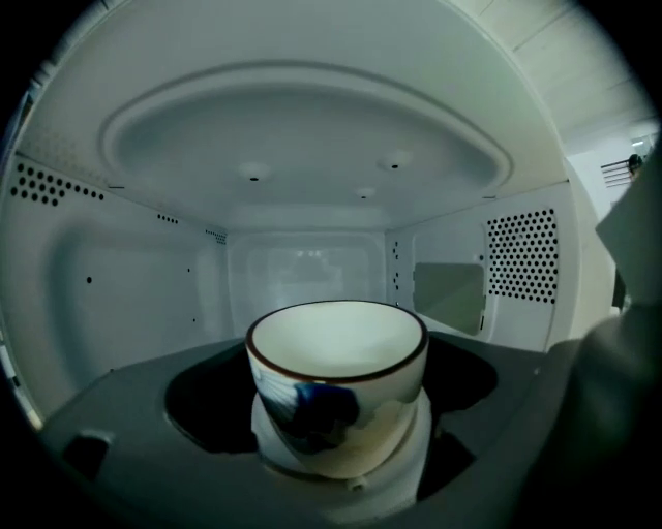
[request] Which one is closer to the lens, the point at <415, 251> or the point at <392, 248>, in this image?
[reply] The point at <415, 251>
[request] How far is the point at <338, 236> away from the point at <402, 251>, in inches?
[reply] 4.3 inches
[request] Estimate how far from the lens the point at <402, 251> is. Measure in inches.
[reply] 9.4 inches
